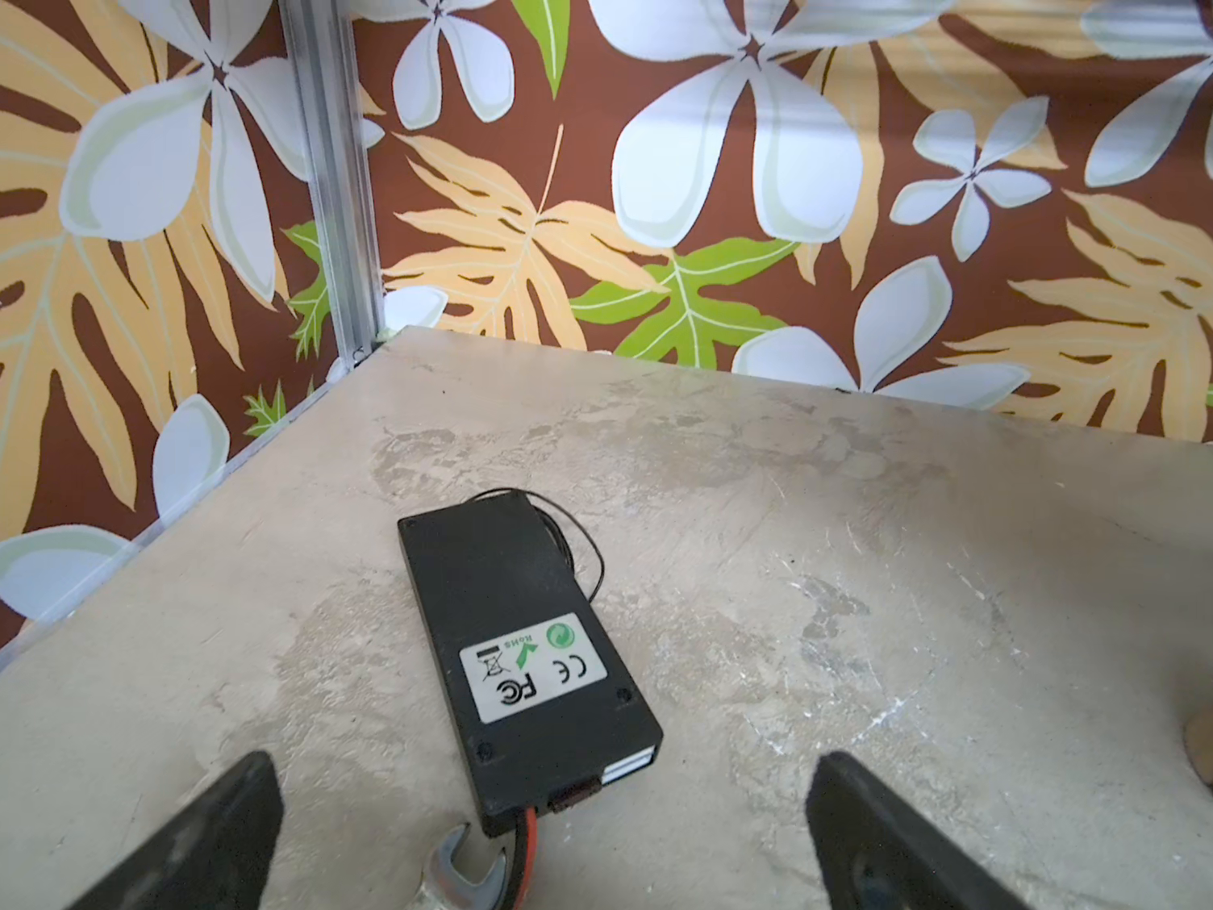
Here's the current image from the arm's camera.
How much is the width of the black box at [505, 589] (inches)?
2.6 in
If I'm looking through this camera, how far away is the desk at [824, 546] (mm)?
Roughly 307 mm from the viewpoint.
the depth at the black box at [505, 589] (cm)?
Estimated at 23.5 cm.
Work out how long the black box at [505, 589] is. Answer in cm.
It measures roughly 13.9 cm.
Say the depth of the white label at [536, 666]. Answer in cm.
I'd say 20.7 cm.
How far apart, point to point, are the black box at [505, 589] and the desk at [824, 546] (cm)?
Roughly 19.0 cm in a straight line.
